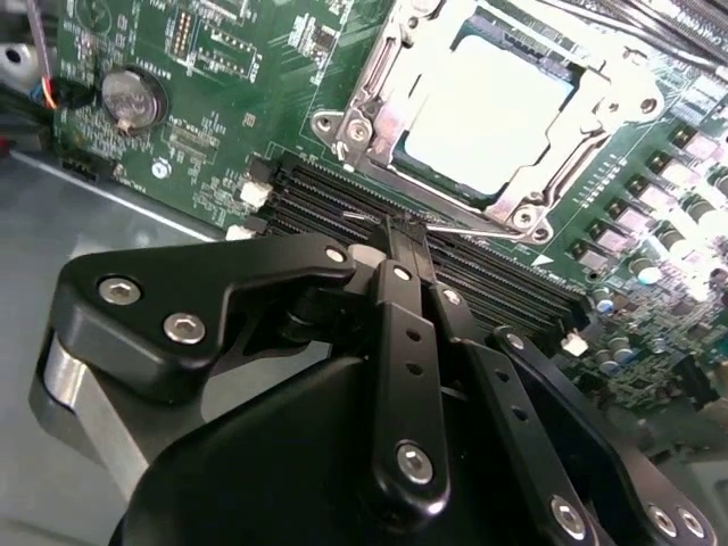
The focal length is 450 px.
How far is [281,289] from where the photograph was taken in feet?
0.33

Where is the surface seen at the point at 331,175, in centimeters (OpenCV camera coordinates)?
(-1.2, -3.6, 17.1)

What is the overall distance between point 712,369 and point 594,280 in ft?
0.23

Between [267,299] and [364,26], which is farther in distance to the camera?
[364,26]

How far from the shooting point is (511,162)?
0.15 meters

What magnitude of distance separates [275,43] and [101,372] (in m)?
0.12

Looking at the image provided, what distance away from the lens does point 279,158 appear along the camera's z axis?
0.16 metres

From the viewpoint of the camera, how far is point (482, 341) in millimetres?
113

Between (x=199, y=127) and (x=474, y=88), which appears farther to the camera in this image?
(x=199, y=127)

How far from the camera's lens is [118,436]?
0.07 meters

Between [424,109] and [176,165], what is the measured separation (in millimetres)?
100

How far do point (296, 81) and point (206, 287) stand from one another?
0.10 metres

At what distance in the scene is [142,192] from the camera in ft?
0.62

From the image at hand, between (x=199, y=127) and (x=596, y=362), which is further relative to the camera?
(x=596, y=362)

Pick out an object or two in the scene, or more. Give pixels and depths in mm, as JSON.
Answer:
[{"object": "lowered cpu cover", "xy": [371, 113], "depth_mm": 153}]

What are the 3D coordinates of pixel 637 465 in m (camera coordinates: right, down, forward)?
(0.055, 0.039, 0.089)

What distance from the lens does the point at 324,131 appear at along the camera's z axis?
0.16 m

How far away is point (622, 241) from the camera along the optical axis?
0.550ft
